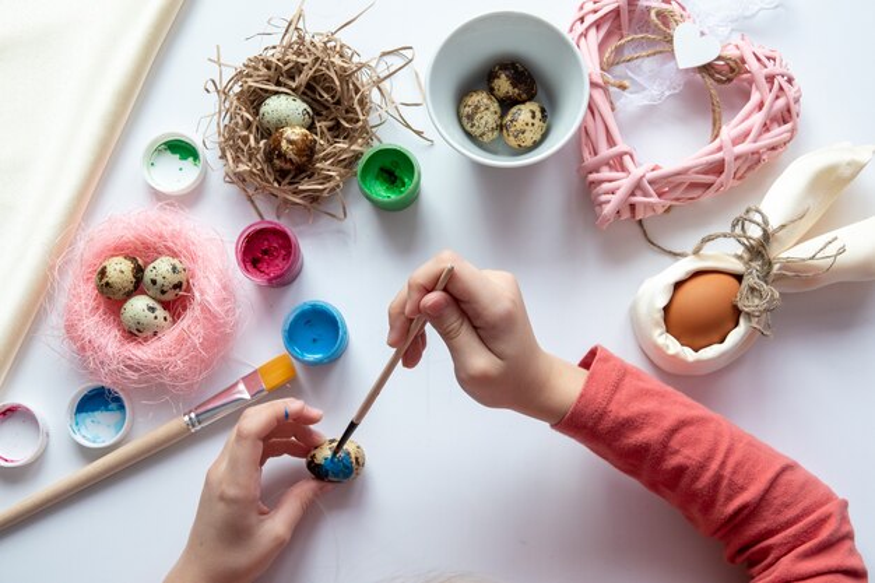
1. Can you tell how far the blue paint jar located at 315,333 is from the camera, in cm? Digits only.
79.5
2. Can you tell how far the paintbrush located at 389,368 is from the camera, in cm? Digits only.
69.2
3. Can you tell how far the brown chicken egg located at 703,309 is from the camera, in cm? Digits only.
74.8
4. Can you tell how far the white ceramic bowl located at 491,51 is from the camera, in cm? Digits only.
77.2
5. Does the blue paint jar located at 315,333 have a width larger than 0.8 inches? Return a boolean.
true
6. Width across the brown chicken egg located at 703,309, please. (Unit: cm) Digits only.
4.2
